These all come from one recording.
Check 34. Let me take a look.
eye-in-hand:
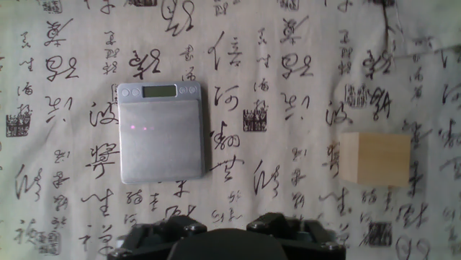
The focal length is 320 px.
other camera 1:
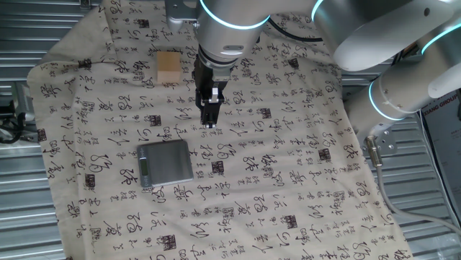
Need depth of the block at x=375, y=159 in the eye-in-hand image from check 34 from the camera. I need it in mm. That's 369 millimetres.
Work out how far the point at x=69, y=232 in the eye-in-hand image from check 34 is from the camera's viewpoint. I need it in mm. That's 409 millimetres.
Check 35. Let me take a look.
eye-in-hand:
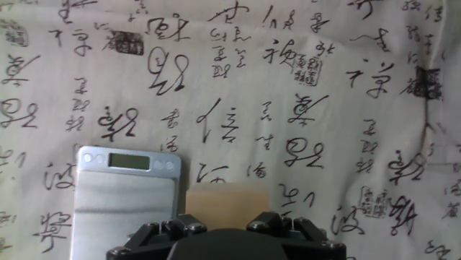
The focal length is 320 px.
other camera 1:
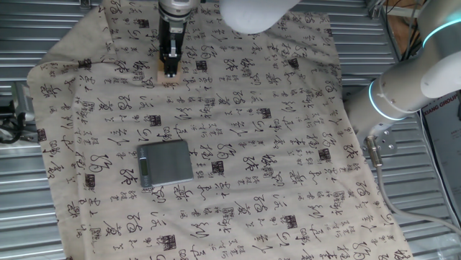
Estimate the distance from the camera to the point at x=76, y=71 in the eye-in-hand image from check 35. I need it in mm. I'd say 347 millimetres.
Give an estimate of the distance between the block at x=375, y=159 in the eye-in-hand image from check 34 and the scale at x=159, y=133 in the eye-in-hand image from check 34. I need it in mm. I'd say 255 millimetres.
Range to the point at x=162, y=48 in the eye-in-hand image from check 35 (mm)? I'd say 340 millimetres.
